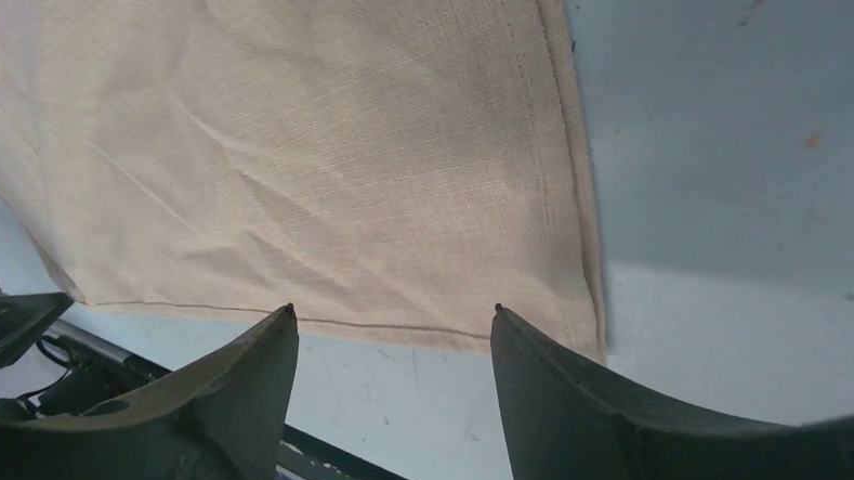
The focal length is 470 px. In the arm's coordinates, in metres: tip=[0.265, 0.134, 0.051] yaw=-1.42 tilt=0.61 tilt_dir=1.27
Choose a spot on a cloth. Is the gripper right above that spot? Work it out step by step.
Cloth: pixel (247, 156)
Spot straight below the gripper: (450, 251)
Offset right in the image ≈ -0.101 m
Offset up in the image ≈ 0.015 m
Image right, in the arm's axes = (cos(yaw), sin(yaw)) = (cos(-1.42), sin(-1.42)) = (0.150, -0.989)
Image up, in the arm's axes = (-sin(yaw), cos(yaw)) = (0.989, 0.150)
Move = offset right × image right + offset up × image up = -0.101 × (0.150, -0.989) + 0.015 × (0.989, 0.150) = (0.000, 0.102) m
Goal = tip + move = (0.265, 0.134) + (0.000, 0.102) = (0.265, 0.236) m
Length of the move = √(0.000² + 0.102²) = 0.102 m
Lined up (within 0.02 m)? 0.102 ≥ 0.02, so no
